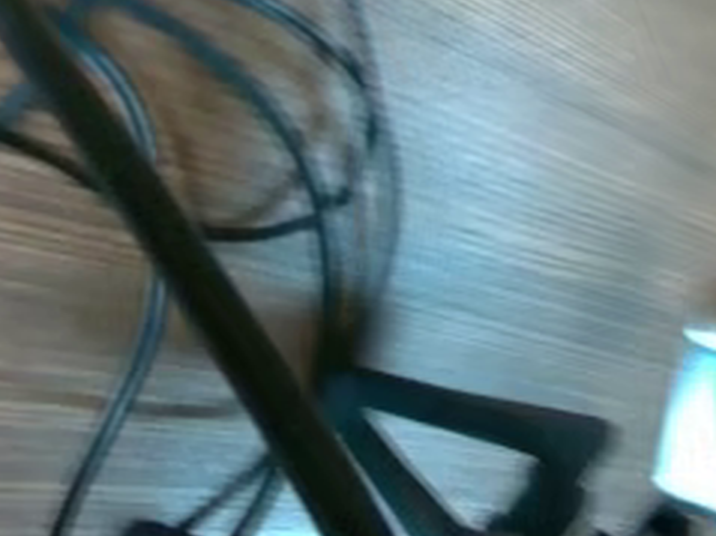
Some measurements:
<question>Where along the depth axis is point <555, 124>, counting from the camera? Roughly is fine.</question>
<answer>29 cm</answer>
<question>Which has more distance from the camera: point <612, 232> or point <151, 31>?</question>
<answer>point <612, 232></answer>
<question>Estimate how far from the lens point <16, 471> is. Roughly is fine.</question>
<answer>24 cm</answer>
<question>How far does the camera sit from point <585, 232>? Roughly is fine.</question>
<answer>31 cm</answer>
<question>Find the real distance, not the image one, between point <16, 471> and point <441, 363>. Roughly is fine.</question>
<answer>12 cm</answer>
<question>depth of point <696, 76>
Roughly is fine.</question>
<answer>31 cm</answer>
